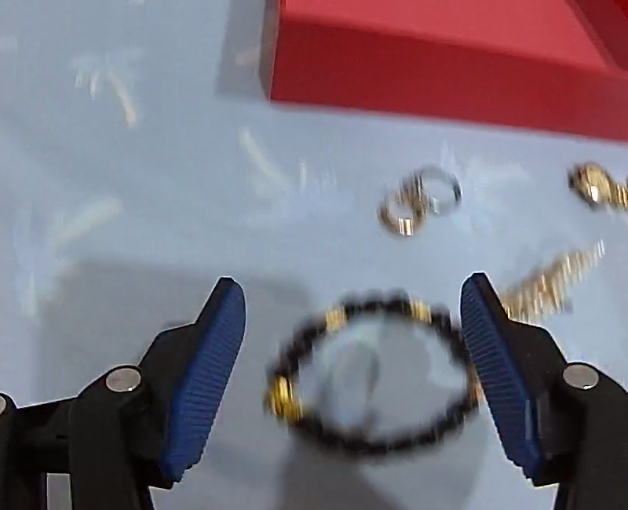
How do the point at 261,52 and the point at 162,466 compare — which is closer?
the point at 162,466

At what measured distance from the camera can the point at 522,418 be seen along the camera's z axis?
0.247 feet

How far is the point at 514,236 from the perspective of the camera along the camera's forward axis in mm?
192

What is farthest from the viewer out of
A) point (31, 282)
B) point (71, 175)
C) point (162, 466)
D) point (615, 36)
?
point (615, 36)

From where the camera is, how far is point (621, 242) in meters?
0.199

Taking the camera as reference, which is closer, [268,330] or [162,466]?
[162,466]

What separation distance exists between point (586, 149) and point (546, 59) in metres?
0.072

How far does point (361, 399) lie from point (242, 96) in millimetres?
137

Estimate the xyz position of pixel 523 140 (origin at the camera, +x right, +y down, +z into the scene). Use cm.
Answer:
(10.6, -5.5, 22.1)

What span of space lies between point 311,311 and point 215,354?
0.218ft

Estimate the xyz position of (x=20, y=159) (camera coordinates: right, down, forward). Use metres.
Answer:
(-0.122, -0.033, 0.170)

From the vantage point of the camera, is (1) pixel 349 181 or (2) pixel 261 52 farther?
(2) pixel 261 52

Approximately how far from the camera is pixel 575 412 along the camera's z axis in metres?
0.071

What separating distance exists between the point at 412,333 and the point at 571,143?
0.145m

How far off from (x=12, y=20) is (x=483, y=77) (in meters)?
0.251

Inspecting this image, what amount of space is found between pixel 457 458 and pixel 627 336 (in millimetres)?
96

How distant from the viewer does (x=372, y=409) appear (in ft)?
0.494

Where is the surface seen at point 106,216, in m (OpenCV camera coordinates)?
(-0.077, -0.011, 0.167)

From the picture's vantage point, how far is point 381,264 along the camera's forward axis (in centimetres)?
17.7

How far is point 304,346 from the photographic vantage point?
0.155m

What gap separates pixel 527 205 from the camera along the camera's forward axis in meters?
0.201

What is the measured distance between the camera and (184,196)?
0.177m

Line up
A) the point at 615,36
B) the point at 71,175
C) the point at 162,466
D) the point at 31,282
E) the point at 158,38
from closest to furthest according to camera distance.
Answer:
1. the point at 162,466
2. the point at 31,282
3. the point at 71,175
4. the point at 158,38
5. the point at 615,36
